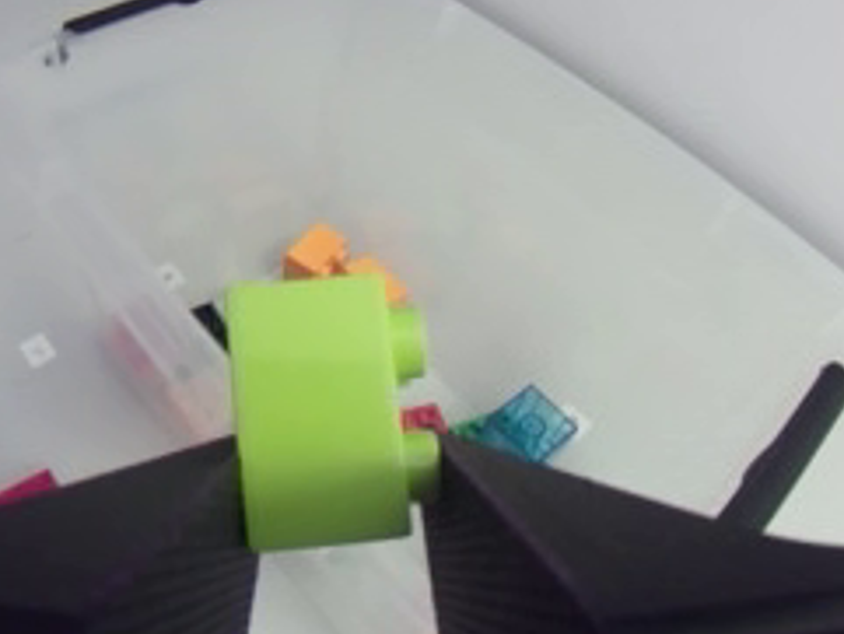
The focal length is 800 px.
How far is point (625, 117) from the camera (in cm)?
60.4
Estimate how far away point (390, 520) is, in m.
0.090
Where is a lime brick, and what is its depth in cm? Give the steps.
Location: (320, 408)
Opposite edges: (319, 274), (345, 546)
Size in the image = sqrt((345 - 319)^2 + (546 - 274)^2) = 273 px
Physical size: about 3.3 cm
Depth = focal length * physical size / size in the image = 800 * 3.3 / 273 = 9.7 cm
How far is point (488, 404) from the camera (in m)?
0.388
